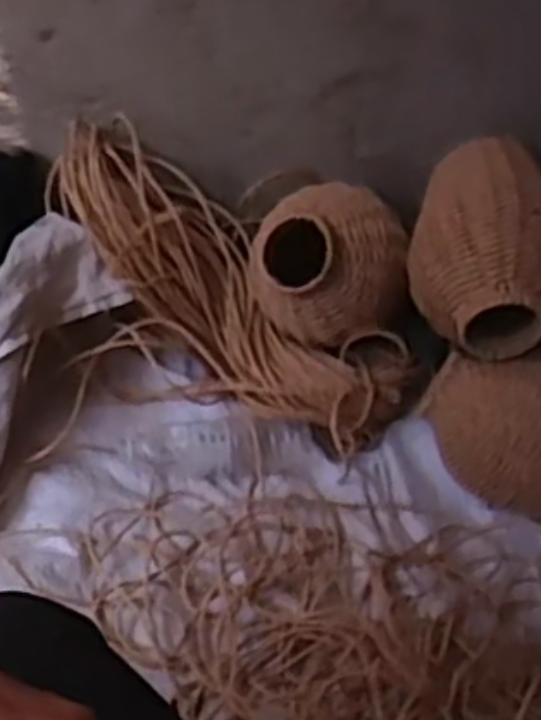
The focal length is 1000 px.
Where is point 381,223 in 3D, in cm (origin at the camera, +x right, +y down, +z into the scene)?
(12.5, -15.1, 123.5)

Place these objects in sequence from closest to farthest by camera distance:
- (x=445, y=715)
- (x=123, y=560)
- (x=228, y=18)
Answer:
(x=445, y=715), (x=123, y=560), (x=228, y=18)

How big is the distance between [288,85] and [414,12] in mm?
155

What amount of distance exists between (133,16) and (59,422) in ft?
1.526

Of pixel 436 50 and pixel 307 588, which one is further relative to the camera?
pixel 436 50

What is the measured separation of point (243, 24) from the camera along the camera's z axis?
121.3 centimetres

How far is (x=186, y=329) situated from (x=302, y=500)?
9.86 inches

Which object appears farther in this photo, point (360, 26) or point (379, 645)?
point (360, 26)

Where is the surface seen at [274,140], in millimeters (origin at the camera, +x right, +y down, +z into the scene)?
(1, -261, 1309)

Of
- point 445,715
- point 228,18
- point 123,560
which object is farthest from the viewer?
point 228,18

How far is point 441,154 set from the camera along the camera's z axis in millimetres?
1365

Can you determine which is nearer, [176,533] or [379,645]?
[379,645]

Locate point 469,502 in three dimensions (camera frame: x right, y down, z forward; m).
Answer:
(0.243, 0.179, 1.254)

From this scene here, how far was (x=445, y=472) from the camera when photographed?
1260 millimetres

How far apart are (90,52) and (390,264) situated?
0.432m

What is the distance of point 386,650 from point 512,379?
0.367m

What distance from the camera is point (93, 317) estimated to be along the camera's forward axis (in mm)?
1241

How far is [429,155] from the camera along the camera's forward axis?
1353 millimetres

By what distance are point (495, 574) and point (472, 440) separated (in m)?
0.160

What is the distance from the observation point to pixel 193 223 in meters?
1.250

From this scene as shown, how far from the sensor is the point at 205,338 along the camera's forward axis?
1.237 meters

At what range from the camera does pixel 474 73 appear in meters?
1.310

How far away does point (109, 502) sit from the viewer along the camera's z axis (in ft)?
3.791
